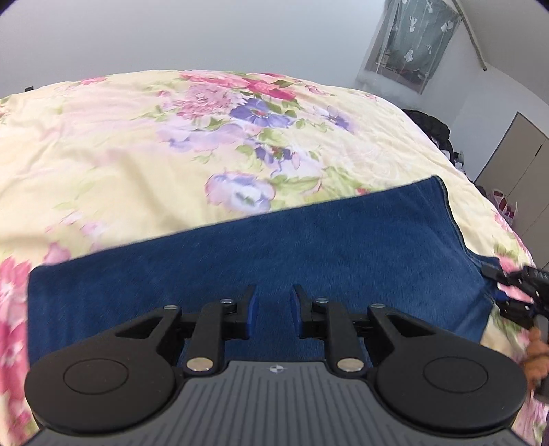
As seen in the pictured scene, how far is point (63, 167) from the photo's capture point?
0.233 meters

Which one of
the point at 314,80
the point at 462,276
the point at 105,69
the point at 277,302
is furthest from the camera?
the point at 314,80

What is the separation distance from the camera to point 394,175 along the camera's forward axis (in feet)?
1.277

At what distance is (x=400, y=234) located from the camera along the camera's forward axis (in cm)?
27.7

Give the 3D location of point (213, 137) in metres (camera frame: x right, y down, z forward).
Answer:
(-0.086, -0.128, 0.336)

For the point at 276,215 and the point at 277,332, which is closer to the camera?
the point at 277,332

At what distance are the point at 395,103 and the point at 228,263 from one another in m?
2.525

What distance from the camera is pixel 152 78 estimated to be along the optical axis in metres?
0.460

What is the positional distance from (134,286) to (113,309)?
2.6cm

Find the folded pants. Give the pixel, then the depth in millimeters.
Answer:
(274, 254), 228 millimeters

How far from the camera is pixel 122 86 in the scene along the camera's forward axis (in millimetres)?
409

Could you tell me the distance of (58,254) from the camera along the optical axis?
0.169 metres

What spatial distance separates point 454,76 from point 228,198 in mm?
2991

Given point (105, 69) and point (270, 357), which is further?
point (105, 69)

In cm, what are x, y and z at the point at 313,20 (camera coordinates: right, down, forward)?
(25.8, -143.4, 130.9)

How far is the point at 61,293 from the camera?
14.6 cm

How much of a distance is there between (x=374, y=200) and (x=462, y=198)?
299 mm

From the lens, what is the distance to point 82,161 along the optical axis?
24.8 cm

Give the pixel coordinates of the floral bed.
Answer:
(137, 137)
